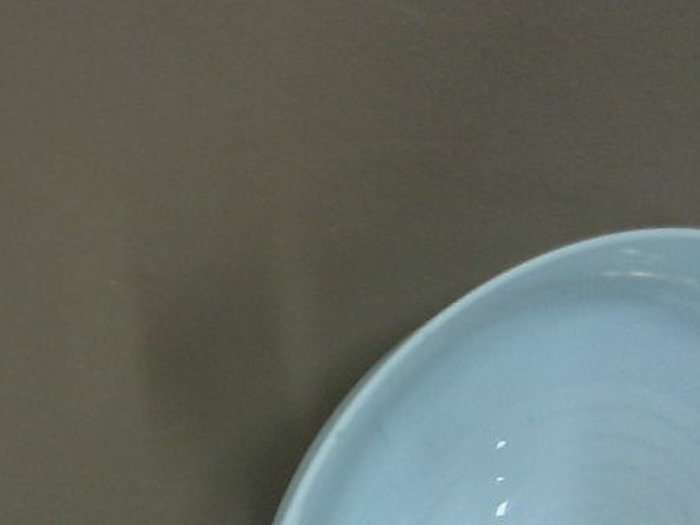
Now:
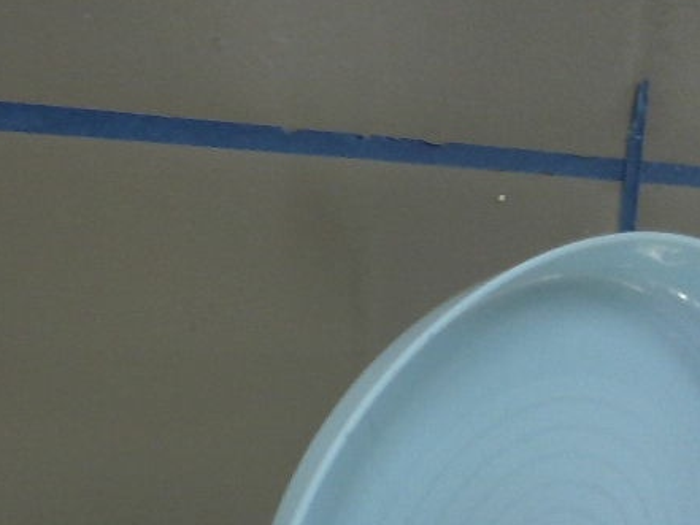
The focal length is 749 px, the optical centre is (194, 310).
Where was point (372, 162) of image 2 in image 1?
out of view
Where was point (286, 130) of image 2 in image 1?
out of view
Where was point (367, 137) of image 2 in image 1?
out of view
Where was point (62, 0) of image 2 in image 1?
out of view
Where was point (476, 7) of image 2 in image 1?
out of view
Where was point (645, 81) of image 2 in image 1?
out of view
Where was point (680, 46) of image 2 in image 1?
out of view
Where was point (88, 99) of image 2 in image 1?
out of view
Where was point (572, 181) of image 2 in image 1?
out of view
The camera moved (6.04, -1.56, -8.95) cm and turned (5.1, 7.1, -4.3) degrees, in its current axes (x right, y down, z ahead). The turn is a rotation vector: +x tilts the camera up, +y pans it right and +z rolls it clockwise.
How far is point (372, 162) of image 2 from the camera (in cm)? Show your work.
Match in image 1: out of view, so can't triangulate
Estimated depth ≈ 29.2 cm
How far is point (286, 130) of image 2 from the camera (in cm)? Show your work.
Match in image 1: out of view, so can't triangulate
Estimated depth ≈ 28.0 cm
